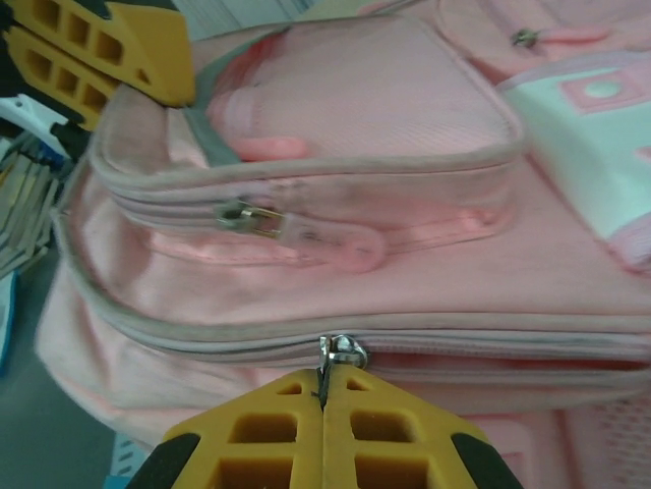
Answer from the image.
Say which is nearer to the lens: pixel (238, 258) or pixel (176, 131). pixel (238, 258)
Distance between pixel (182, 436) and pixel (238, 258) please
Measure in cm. 6.5 cm
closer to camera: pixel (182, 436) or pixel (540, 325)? pixel (182, 436)
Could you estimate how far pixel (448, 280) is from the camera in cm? 11.3 cm
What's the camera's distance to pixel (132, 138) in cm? 13.6 cm
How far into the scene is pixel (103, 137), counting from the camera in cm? 13.2 cm
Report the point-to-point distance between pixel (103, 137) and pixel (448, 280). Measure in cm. 11.9 cm
